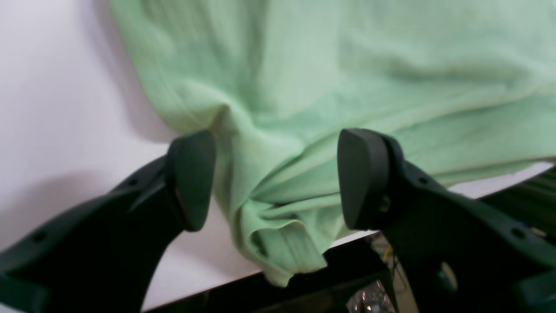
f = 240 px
The depth of the spot at pixel (x=306, y=106) is 20.0 centimetres.
The camera is separated from the spot at pixel (x=35, y=98) by 17.6 centimetres.
The range from the camera to the spot at pixel (x=173, y=222) is 8.2 centimetres.
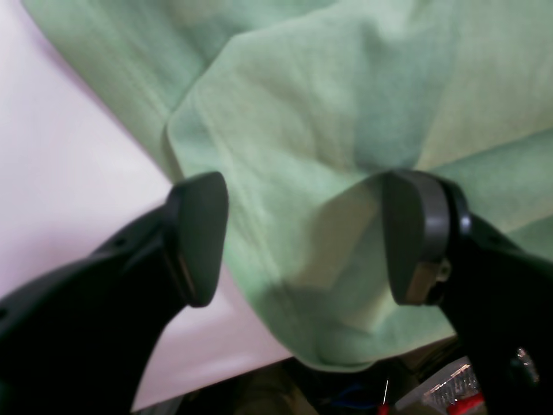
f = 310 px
The depth of the spot at pixel (x=475, y=111) is 10.3 centimetres.
The camera is separated from the spot at pixel (x=291, y=67) by 11.3 centimetres.
The range from the camera to the spot at pixel (x=281, y=55) is 11.1 centimetres.
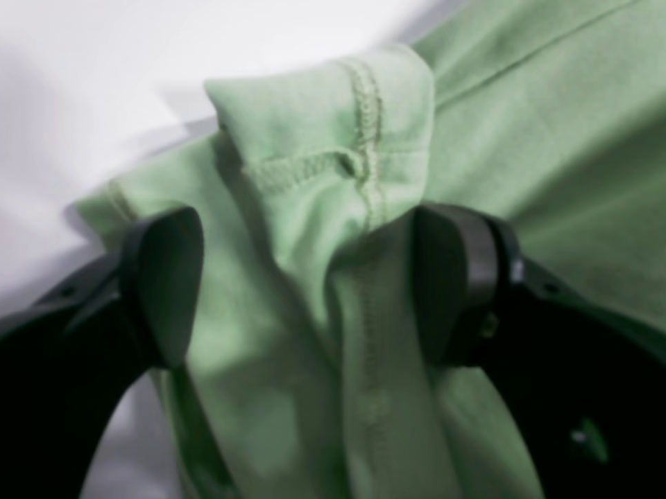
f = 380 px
The depth of the spot at pixel (x=293, y=324) is 11.4 centimetres.
The camera is separated from the spot at pixel (x=216, y=214) by 11.1 centimetres.
The range from the camera to the spot at pixel (x=84, y=129) is 12.5 centimetres.
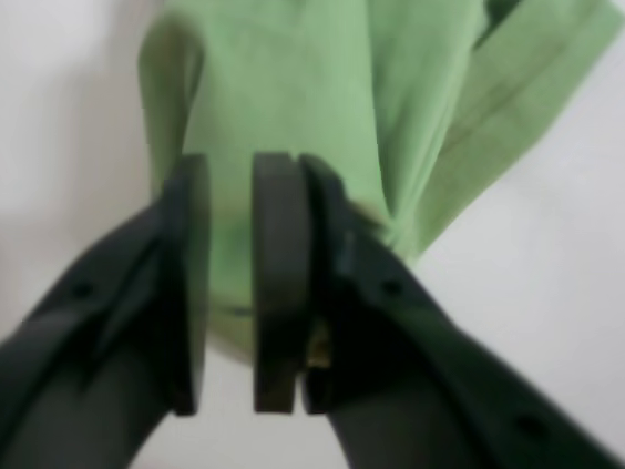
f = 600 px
The depth of the spot at pixel (x=124, y=36) is 25.3 centimetres.
The camera is separated from the spot at pixel (x=68, y=78) by 26.5 centimetres.
The range from the camera to the spot at pixel (x=582, y=10) is 20.3 centimetres.
